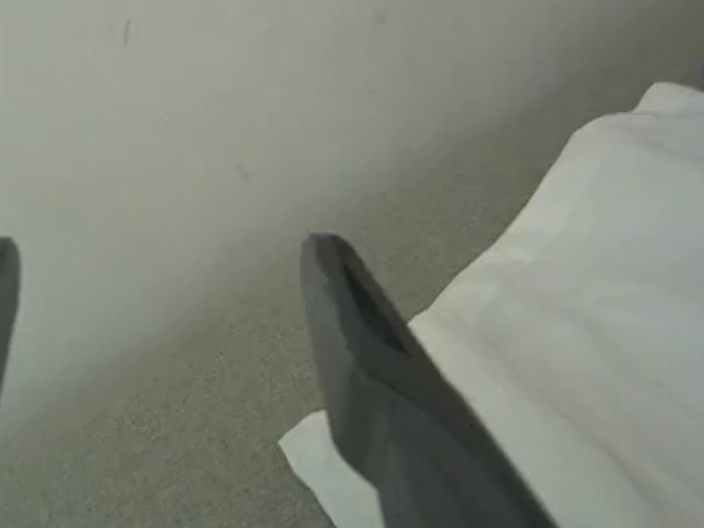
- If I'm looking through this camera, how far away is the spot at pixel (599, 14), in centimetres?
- 54.6 cm
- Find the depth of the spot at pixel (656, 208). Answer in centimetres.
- 35.9 cm
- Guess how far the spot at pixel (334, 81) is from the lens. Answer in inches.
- 18.2 in
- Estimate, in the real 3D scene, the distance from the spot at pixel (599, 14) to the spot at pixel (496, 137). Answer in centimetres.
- 11.3 cm
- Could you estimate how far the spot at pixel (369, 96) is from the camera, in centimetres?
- 48.5 cm
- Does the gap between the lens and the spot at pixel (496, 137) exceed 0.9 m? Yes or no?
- no
